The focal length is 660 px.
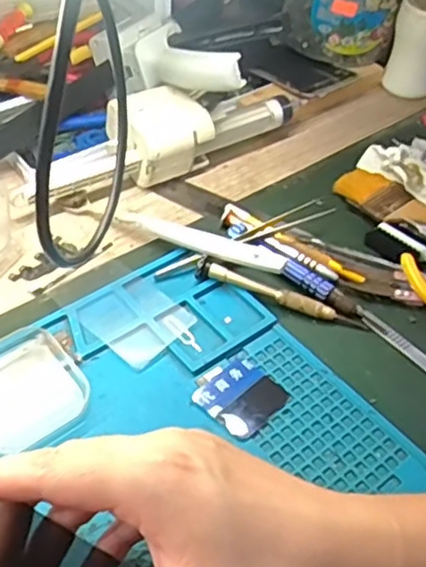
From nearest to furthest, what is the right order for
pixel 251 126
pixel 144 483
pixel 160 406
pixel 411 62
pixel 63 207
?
pixel 144 483 < pixel 160 406 < pixel 63 207 < pixel 251 126 < pixel 411 62

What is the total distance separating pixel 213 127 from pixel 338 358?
201 millimetres

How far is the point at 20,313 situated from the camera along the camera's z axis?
1.369ft

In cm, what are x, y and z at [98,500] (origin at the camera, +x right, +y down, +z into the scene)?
(-4.1, 7.8, 23.6)

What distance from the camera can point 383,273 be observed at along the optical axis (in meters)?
0.456

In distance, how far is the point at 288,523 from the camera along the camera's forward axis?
0.241 metres

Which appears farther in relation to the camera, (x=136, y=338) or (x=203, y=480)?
(x=136, y=338)

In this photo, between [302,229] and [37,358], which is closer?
[37,358]

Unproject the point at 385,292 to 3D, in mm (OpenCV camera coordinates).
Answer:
(115, 6, 446)

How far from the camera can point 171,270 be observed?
0.445m

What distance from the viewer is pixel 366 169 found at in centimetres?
52.3

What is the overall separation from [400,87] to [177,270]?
1.066ft

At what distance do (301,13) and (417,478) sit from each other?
434 millimetres

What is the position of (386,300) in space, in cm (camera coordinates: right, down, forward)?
(11.5, 1.1, 44.5)

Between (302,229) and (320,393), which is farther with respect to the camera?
(302,229)

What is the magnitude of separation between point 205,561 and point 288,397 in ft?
0.556

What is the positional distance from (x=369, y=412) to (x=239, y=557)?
0.177 m

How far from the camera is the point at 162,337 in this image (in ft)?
1.334

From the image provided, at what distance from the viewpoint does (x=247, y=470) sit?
10.21 inches

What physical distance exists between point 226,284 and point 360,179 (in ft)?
0.487

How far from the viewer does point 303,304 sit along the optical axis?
1.405 ft

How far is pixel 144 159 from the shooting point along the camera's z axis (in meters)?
0.486

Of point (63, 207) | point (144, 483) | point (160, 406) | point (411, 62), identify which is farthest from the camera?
point (411, 62)
